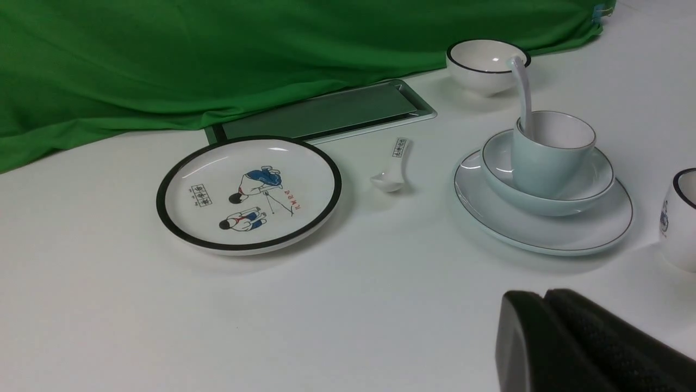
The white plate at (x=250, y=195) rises 2.4 cm from the table.
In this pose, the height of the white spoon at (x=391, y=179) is 2.7 cm.
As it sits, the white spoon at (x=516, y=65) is 14.2 cm tall.
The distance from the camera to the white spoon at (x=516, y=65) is 46.8 cm.
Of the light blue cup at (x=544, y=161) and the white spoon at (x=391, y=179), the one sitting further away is the white spoon.
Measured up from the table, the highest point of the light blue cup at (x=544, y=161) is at 9.2 cm.
